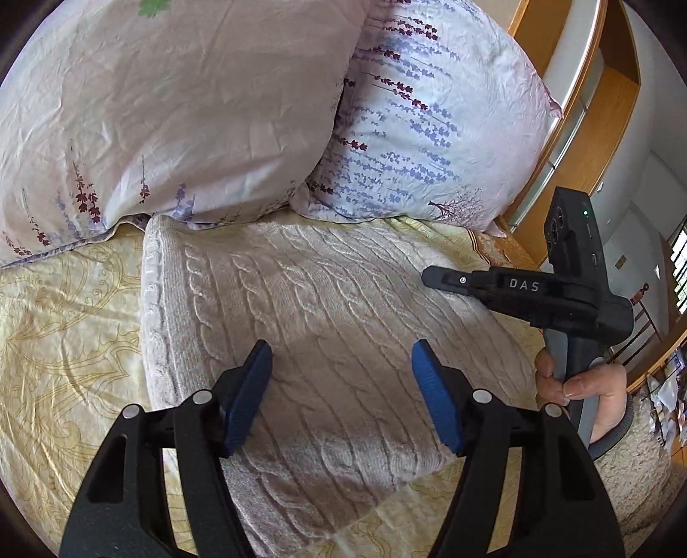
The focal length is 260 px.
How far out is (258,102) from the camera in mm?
168

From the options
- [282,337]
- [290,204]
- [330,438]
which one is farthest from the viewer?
[290,204]

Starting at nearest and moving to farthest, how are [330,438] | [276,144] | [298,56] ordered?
[330,438] < [298,56] < [276,144]

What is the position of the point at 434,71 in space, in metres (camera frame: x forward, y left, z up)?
(0.223, -0.108, 0.245)

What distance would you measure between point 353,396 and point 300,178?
0.23m

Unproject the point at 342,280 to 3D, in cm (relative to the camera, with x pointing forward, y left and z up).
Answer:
(17.7, 0.0, 0.0)

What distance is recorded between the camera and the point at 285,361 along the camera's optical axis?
0.396 ft

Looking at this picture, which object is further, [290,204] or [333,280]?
[290,204]

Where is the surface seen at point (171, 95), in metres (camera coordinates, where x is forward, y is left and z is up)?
(0.117, 0.116, 0.126)

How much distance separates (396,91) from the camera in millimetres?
241

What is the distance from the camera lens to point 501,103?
0.844ft

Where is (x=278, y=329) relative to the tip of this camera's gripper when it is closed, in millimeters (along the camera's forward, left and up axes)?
(2, 33, 10)

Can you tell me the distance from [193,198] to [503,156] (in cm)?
40.8

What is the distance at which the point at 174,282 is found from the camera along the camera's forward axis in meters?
0.13

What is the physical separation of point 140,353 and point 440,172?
14.79 inches

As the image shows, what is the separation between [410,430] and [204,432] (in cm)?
9.9

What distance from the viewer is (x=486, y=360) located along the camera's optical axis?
0.568 feet

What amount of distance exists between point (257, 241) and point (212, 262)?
61 millimetres

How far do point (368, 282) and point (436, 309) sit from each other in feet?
0.20

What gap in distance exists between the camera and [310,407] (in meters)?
0.10

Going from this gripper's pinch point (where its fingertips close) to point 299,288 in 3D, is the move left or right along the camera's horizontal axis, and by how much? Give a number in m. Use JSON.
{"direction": "left", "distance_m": 0.026}

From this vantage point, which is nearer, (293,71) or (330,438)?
(330,438)

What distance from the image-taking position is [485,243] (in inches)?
17.29

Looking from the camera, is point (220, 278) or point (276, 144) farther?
point (276, 144)

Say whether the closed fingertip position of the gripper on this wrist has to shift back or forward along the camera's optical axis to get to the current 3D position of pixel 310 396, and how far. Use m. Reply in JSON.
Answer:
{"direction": "back", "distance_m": 0.022}

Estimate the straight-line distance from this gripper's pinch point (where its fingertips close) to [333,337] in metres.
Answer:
0.01

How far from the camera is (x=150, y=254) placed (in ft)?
0.48
